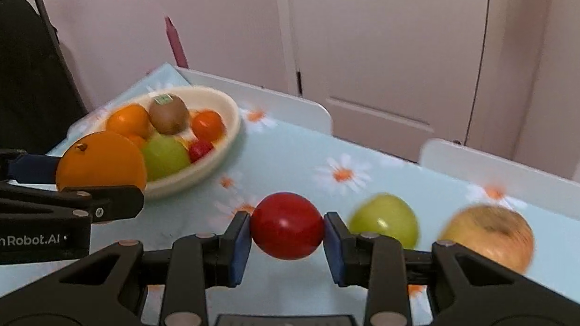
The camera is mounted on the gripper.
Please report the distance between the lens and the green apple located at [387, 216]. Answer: 9.3 inches.
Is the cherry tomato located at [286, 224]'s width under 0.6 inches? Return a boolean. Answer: False
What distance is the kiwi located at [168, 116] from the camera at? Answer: The camera is 16.1 inches from the kiwi located at [168, 116].
